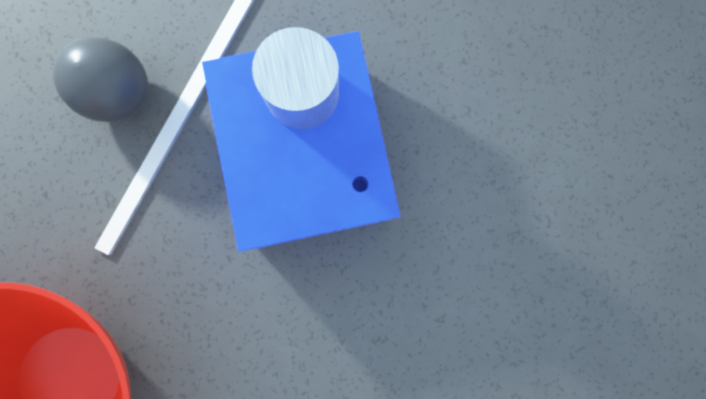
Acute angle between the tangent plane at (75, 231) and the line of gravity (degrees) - 90°
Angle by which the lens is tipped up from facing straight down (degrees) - 5°
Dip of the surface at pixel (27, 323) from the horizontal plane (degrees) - 59°
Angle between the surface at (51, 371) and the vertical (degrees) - 90°
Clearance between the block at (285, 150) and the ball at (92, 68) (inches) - 2 in
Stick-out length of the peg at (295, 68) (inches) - 2 in
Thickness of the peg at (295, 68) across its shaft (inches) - 2 in
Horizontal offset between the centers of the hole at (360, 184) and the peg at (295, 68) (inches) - 3 in
